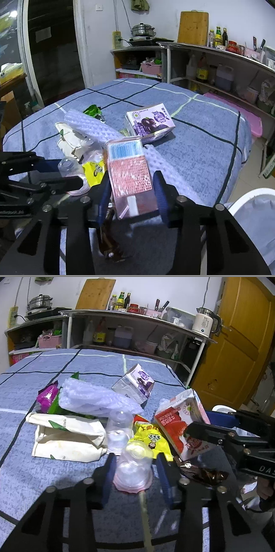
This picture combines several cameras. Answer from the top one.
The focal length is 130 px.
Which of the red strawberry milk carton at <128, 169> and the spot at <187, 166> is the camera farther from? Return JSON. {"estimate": "spot at <187, 166>"}
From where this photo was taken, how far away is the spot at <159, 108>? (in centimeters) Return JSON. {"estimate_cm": 21.6}
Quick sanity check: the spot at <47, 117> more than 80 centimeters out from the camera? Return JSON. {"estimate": false}
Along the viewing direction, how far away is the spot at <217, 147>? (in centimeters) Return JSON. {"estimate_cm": 20.6}
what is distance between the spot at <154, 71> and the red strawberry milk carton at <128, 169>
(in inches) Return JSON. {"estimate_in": 42.1}
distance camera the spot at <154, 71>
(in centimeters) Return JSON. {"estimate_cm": 99.6}
